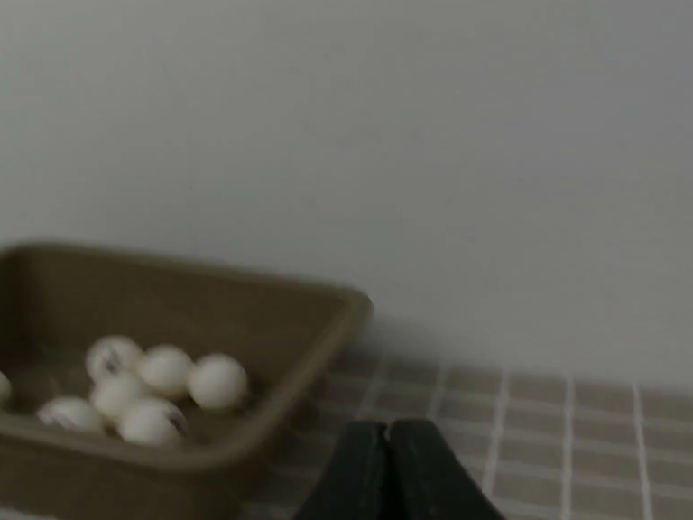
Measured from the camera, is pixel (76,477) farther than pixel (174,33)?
no
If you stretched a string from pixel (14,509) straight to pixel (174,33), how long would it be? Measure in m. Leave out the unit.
0.317
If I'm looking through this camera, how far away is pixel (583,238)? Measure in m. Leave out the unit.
0.561
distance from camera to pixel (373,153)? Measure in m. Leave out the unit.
0.568
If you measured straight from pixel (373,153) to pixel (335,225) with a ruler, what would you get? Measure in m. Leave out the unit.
0.064
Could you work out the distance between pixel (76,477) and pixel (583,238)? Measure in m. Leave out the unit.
0.355
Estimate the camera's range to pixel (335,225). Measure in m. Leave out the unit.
0.601
